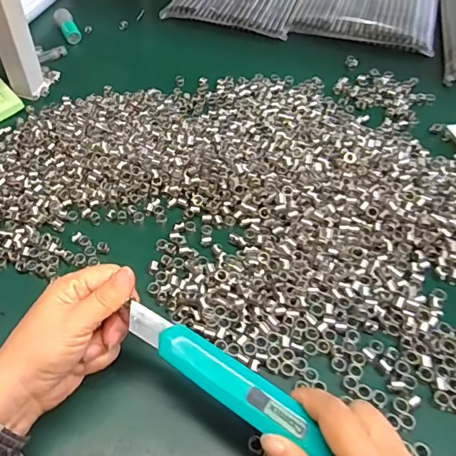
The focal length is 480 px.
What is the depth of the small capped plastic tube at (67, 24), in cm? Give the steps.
Endpoints: (58, 8), (77, 44)
True span ≈ 5.7 cm
Span in the image = √((77 - 58)² + (44 - 8)²) = 41 px
Depth = focal length × true span / span in the image = 480 × 5.7 / 41 = 66.7 cm
